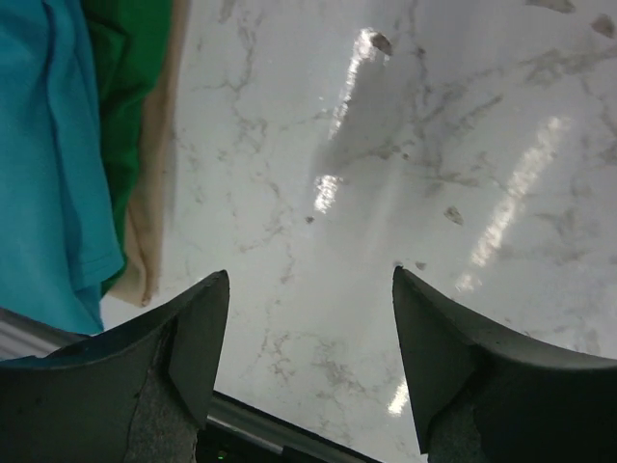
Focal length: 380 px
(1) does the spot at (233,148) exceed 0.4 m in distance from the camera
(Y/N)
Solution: N.
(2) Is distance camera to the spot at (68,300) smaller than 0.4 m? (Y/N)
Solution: Y.
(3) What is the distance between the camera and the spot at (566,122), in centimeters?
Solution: 15.2 cm.
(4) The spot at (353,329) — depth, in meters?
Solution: 0.238 m.
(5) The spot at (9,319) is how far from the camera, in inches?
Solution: 14.4 in.
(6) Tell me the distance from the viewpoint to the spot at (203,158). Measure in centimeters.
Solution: 21.1 cm.
